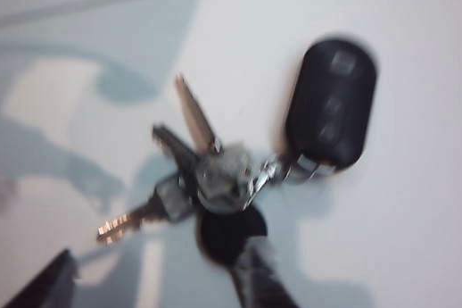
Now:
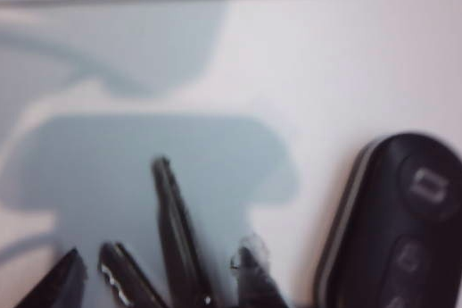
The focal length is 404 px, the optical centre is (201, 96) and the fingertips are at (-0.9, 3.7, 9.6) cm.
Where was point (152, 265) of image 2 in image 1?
[181, 132]
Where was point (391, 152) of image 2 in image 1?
[316, 51]
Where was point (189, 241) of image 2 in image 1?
[202, 116]
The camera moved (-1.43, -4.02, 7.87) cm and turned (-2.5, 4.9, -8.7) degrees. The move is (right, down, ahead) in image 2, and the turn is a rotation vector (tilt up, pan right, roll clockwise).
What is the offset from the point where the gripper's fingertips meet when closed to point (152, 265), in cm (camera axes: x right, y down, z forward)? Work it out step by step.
Match in image 1: (181, 132)
Lens distortion: small
Without the rotation = (181, 132) rotated by (2.5, -4.9, 8.7) degrees = (142, 108)
Parallax in y = 108 - 265 = -157 px
Pixels from centre = 108 - 96 = 12 px
Depth = (focal length * move down - pixels from centre * move ahead) / parallax = (404 * (-4.02) - 12 * 7.87) / (-157) = (-1624.08 - 94.44) / (-157) = -1718.52 / (-157) = 10.9 cm
Right of the camera = (x - centre x) * depth / focal length = (152 - 201) * 10.9 / 404 = -1.3 cm
Down from the camera = (y - centre y) * depth / focal length = (265 - 96) * 10.9 / 404 = 4.6 cm
From the fingertips = (right, down, depth) - fingertips = (-1.3, 4.6, 10.9) - (-0.9, 3.7, 9.6) = (-0.4, 0.9, 1.3) cm
If I closed now, would that point be between the fingertips? maybe
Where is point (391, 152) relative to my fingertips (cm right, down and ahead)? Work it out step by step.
Match in image 1: (316, 51)
Lens distortion: small
Without the rotation = (316, 51) rotated by (2.5, -4.9, 8.7) degrees = (287, 49)
Parallax in x = 287 - 391 = -104 px
Pixels from centre = 287 - 201 = 86 px
Depth = (focal length * move right - pixels from centre * move ahead) / parallax = (404 * (-1.43) - 86 * 7.87) / (-104) = (-577.72 - 676.82) / (-104) = -1254.54 / (-104) = 12.1 cm
Right of the camera = (x - centre x) * depth / focal length = (391 - 201) * 12.1 / 404 = 5.7 cm
Down from the camera = (y - centre y) * depth / focal length = (152 - 96) * 12.1 / 404 = 1.7 cm
From the fingertips = (right, down, depth) - fingertips = (5.7, 1.7, 12.1) - (-0.9, 3.7, 9.6) = (6.6, -2.0, 2.5) cm
If I closed now, would that point be between the fingertips? no
